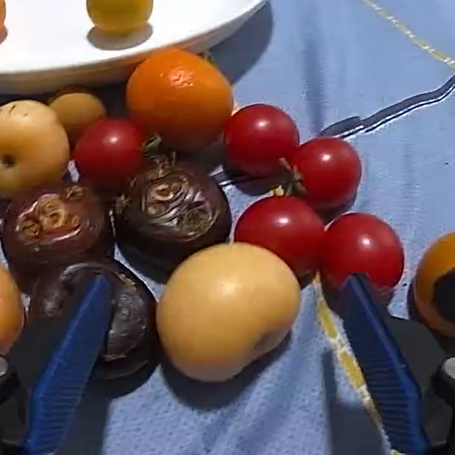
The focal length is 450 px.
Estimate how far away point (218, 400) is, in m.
0.125
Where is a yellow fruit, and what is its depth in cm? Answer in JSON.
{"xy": [228, 309], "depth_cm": 11.2}
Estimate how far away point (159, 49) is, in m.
0.187
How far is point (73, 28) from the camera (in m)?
0.251
